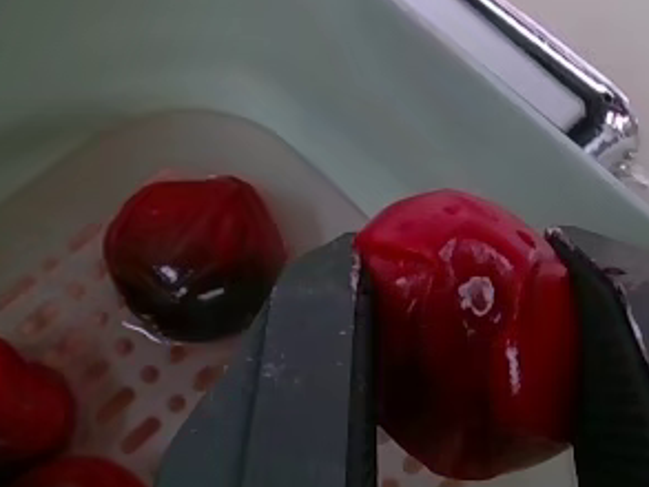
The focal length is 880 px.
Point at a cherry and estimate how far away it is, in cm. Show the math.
Position in the image: (466, 366)
Edges: (454, 191), (493, 476)
Size in pixels = √((493 − 454)² + (476 − 191)²) = 288 px
Real size ≈ 2.8 cm
Distance from the camera = focal length × real size / size in pixels = 880 × 2.8 / 288 = 8.6 cm
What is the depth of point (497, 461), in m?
0.09
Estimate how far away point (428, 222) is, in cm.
8.6
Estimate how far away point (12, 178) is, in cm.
17.1
